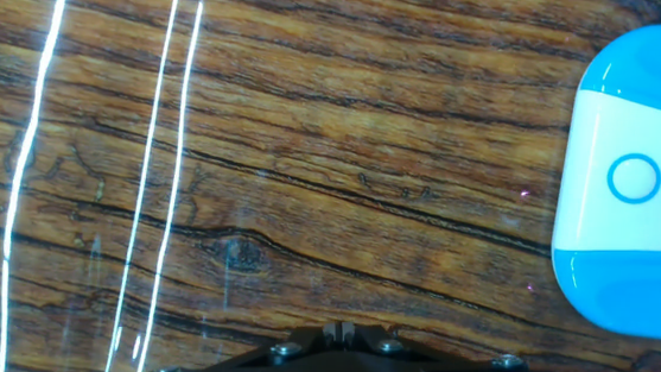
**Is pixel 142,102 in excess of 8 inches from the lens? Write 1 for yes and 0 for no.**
1

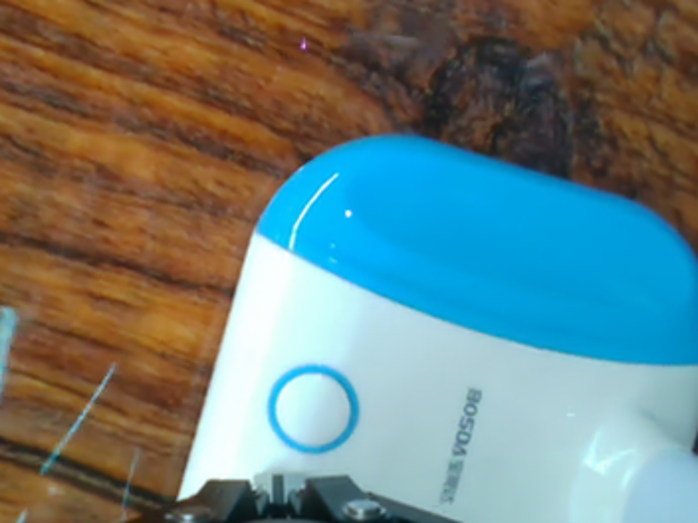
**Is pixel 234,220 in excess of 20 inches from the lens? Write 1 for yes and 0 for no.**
0

